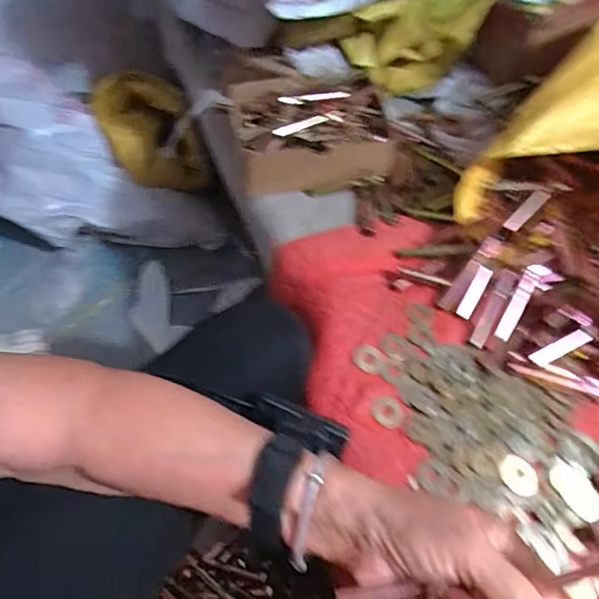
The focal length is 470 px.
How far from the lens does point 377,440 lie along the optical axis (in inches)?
15.45

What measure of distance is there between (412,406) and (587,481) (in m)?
0.14

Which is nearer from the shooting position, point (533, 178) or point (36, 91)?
point (533, 178)

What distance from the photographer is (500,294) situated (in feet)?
1.48

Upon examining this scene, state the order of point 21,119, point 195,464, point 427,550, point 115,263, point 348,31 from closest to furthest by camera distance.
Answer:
1. point 427,550
2. point 195,464
3. point 348,31
4. point 21,119
5. point 115,263

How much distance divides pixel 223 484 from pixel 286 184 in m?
0.39

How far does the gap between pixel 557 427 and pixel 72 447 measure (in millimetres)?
363

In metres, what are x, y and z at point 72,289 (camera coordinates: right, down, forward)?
(-0.497, -0.023, 1.060)

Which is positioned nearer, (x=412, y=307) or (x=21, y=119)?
(x=412, y=307)

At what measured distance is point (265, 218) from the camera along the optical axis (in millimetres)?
600

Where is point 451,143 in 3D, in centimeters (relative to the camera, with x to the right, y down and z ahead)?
(20.7, -21.3, 62.4)

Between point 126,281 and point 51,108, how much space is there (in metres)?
0.37

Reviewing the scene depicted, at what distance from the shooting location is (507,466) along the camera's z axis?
0.37m

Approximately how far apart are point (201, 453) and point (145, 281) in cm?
79.3

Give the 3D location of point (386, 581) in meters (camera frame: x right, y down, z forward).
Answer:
(0.050, 0.161, 0.276)

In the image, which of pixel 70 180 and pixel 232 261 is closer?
pixel 70 180

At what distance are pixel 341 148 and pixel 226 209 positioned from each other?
1.859ft

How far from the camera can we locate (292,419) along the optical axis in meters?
0.34

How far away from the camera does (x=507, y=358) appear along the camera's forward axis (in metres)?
0.42

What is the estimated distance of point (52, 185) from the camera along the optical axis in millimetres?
942

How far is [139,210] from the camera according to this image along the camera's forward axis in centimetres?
101.8

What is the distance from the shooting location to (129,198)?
100.6 cm

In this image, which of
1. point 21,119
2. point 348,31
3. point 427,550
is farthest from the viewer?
point 21,119
